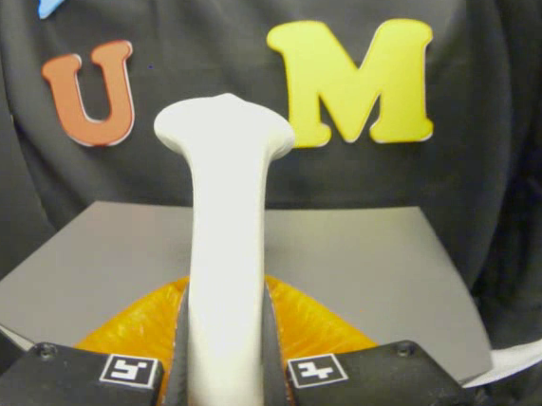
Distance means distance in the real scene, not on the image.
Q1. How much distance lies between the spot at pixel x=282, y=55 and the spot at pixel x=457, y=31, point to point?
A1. 44.1 centimeters

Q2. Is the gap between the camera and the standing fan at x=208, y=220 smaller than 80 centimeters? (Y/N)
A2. This photo doesn't show any standing fan.

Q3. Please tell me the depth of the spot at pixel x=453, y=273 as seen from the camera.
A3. 28.3 centimeters

